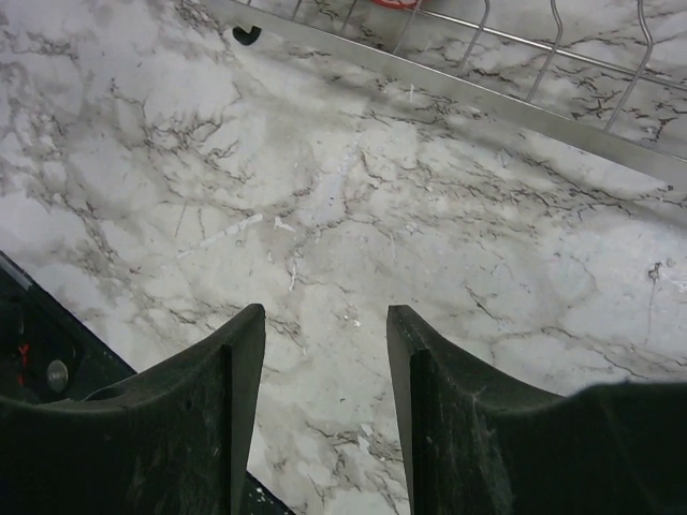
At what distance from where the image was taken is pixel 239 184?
328 mm

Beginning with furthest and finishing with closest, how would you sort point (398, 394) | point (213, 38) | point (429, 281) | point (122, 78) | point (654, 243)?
point (122, 78) → point (213, 38) → point (429, 281) → point (654, 243) → point (398, 394)

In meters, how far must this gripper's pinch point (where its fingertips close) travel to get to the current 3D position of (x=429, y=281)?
0.13

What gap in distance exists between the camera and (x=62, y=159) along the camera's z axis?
0.42 m

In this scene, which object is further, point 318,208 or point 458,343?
point 318,208

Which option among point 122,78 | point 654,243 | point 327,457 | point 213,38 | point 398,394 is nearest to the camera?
point 398,394

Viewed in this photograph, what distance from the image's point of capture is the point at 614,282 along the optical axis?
0.22 m

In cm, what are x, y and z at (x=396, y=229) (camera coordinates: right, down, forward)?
(3.3, -2.0, 27.5)

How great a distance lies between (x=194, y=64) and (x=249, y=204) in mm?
138

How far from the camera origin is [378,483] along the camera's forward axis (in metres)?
0.27

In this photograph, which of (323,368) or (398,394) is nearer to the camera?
(398,394)

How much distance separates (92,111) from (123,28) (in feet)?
0.27

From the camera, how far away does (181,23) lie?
364 mm

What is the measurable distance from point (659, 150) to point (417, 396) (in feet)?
0.69

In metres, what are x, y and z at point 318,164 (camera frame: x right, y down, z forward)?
(-0.019, -0.067, 0.301)

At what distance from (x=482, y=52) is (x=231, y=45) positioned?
0.20m

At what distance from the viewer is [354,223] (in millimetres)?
287

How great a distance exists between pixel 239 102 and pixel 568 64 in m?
0.23

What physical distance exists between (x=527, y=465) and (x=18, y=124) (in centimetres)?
58.4

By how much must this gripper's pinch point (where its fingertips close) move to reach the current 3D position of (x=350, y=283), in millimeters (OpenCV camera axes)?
(10, -2, 137)

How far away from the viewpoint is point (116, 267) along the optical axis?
1.251ft

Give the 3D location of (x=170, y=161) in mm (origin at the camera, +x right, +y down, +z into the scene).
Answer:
(-150, -84, 361)

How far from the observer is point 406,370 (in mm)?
110

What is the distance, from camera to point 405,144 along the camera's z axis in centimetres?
27.5

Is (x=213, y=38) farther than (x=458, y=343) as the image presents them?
Yes

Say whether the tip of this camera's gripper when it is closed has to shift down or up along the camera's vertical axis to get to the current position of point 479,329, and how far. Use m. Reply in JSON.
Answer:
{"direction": "down", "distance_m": 0.023}

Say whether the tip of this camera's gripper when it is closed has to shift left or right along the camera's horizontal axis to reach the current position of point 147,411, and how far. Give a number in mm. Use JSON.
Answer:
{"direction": "left", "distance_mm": 21}
